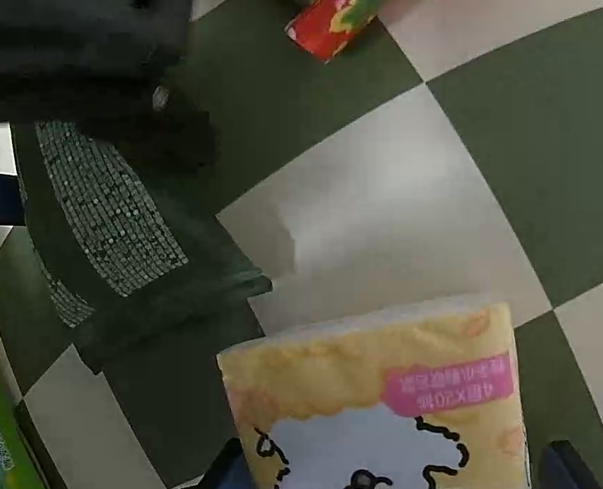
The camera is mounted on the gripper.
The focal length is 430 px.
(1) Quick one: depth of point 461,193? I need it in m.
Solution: Approximately 0.12 m
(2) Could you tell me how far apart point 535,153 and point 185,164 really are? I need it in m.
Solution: Approximately 0.11 m
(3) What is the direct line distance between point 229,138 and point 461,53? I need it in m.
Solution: Approximately 0.08 m
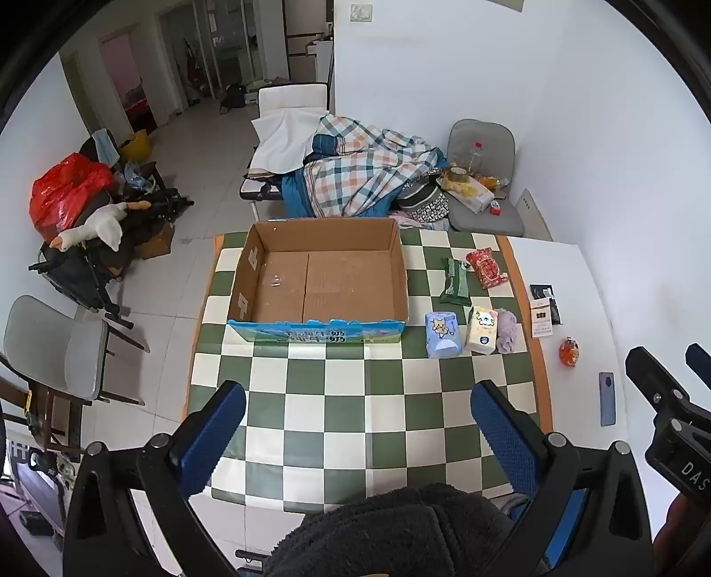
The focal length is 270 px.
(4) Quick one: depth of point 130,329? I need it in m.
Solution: Approximately 1.29 m
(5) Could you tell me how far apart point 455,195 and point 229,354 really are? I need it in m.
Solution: Approximately 1.16 m
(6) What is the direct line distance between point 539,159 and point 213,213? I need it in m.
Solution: Approximately 2.08 m
